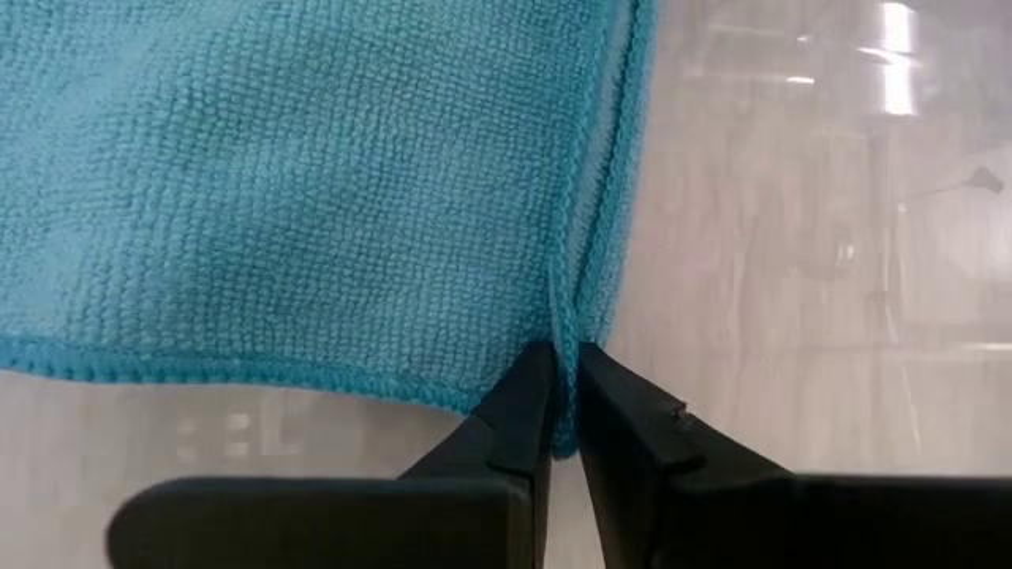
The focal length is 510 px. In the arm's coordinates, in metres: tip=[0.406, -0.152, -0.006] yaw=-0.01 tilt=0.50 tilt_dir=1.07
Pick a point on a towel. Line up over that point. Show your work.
Towel: at (318, 179)
Where the gripper would land: (554, 378)
Offset right in the image ≈ -0.050 m
Offset up in the image ≈ 0.041 m
Image right, in the arm's axes = (cos(yaw), sin(yaw)) = (cos(-0.01), sin(-0.01)) = (1.000, -0.010)
Image up, in the arm's axes = (-sin(yaw), cos(yaw)) = (0.010, 1.000)
Move = offset right × image right + offset up × image up = -0.050 × (1.000, -0.010) + 0.041 × (0.010, 1.000) = (-0.050, 0.042) m
Goal = tip + move = (0.406, -0.152) + (-0.050, 0.042) = (0.356, -0.110) m
Distance to move = √((-0.050)² + 0.042²) = 0.065 m
Already lined up (within 0.02 m)? 0.065 ≥ 0.02, so no
